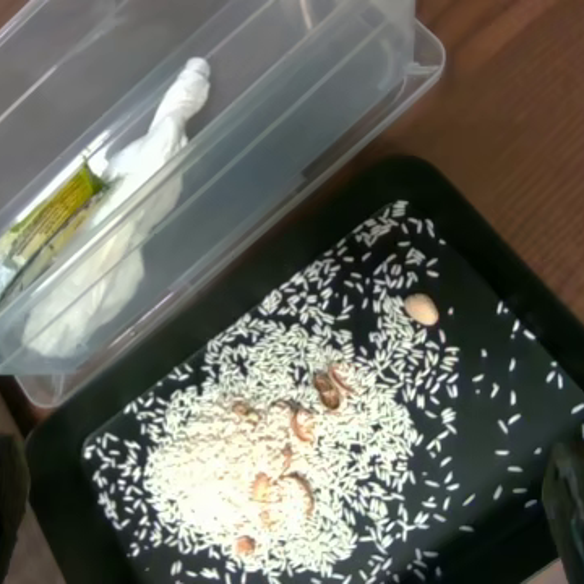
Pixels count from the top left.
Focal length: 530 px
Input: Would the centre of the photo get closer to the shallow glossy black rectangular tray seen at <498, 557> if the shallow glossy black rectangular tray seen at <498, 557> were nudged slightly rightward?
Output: No.
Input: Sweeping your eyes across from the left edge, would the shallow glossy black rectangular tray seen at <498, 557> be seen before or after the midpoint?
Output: After.
